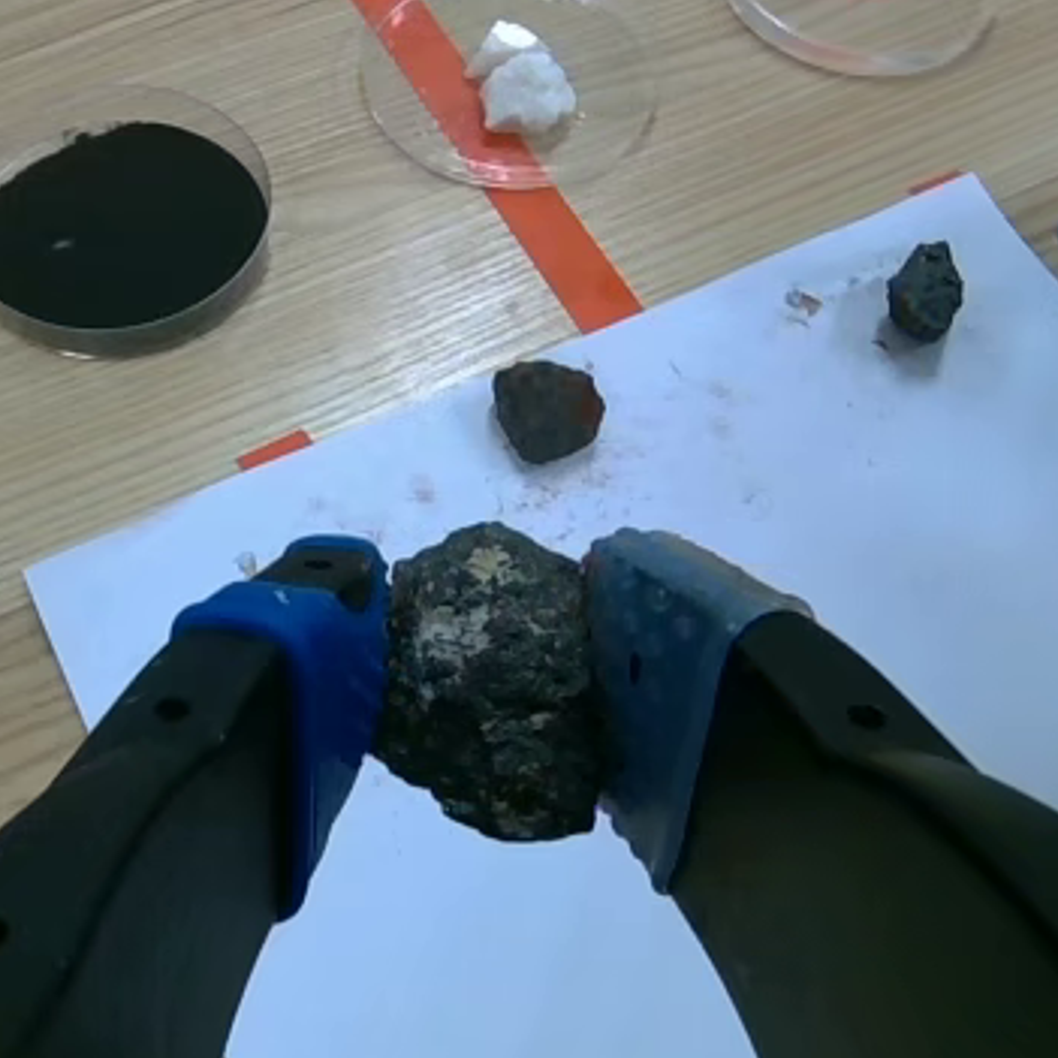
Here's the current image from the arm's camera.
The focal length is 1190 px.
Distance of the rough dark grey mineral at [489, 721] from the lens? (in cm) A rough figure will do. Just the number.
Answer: 13
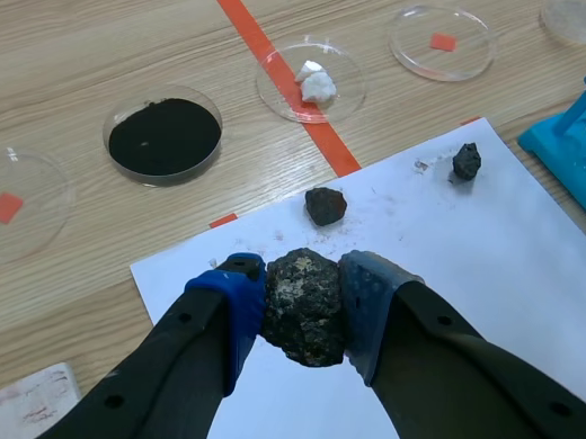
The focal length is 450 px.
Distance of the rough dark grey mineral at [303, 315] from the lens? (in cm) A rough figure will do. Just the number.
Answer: 13
